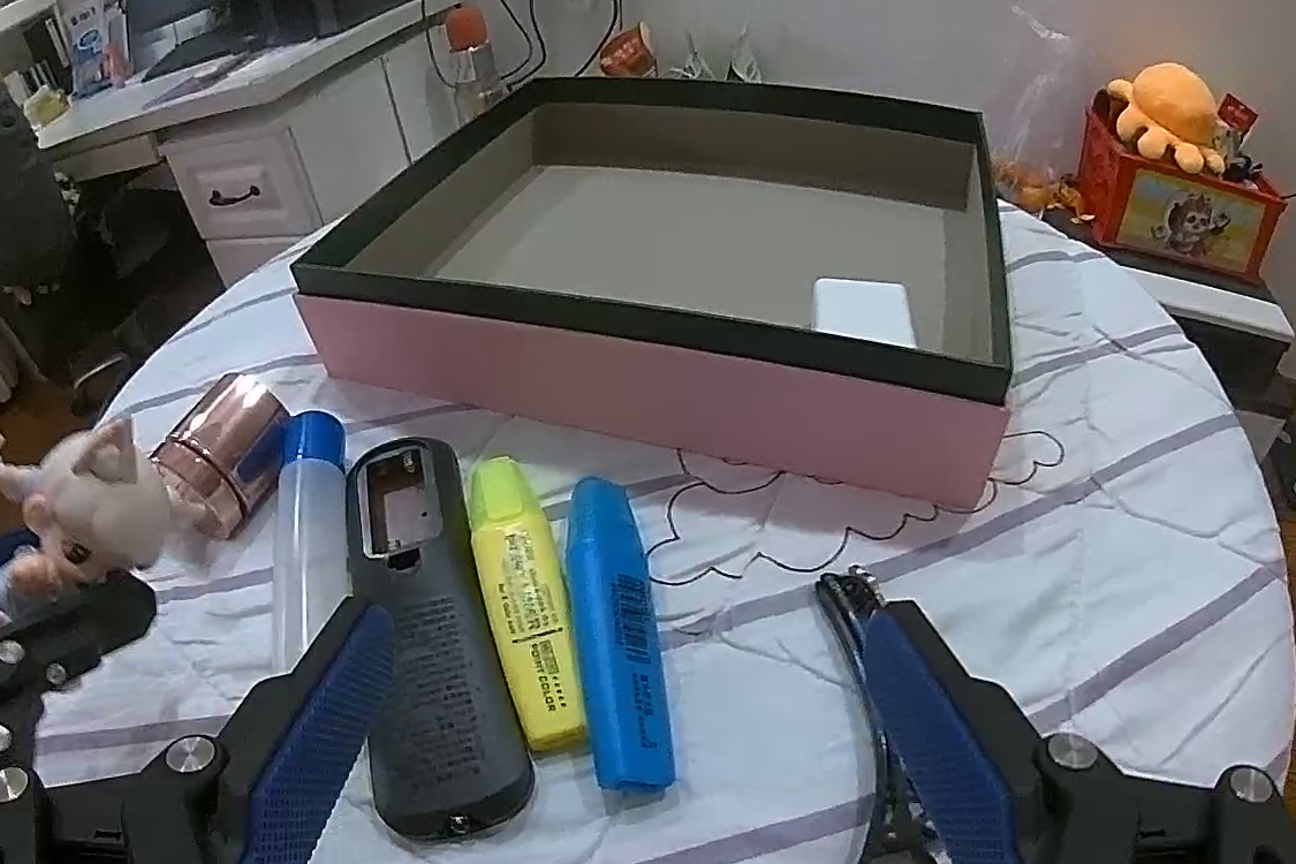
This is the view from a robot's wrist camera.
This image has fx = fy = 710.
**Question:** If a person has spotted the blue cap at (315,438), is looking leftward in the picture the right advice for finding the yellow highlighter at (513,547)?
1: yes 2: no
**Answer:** 2

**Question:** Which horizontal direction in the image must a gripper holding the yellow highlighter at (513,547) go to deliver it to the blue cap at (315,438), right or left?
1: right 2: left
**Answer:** 2

